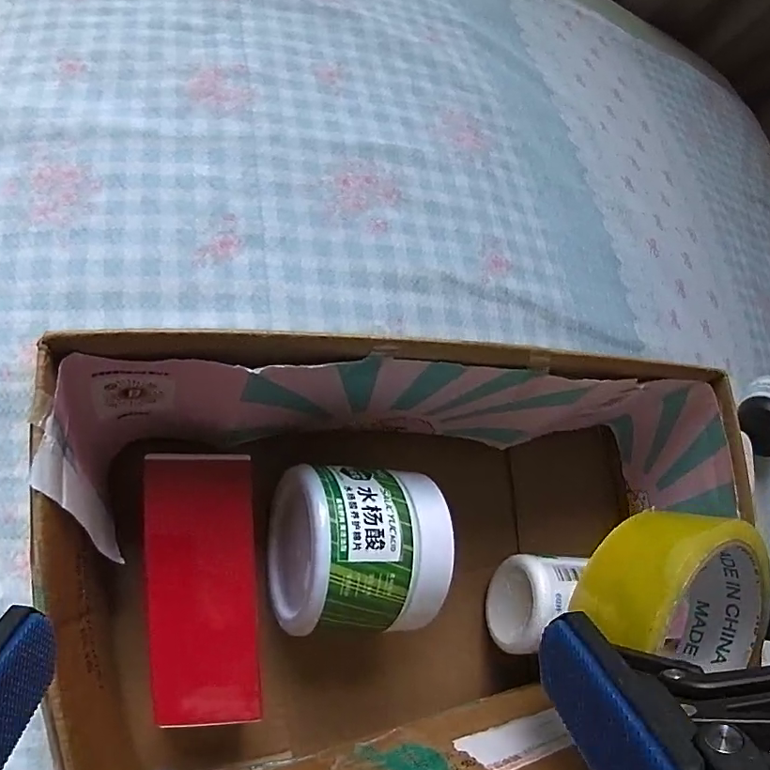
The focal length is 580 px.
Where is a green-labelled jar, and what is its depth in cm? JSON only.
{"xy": [361, 562], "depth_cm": 20.2}
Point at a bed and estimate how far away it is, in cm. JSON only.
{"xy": [207, 158], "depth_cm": 28.8}
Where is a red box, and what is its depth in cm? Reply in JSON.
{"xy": [202, 590], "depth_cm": 20.7}
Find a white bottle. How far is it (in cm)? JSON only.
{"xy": [526, 604], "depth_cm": 25.4}
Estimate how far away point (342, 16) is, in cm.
33.9
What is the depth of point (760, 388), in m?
0.353
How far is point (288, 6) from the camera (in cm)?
33.0
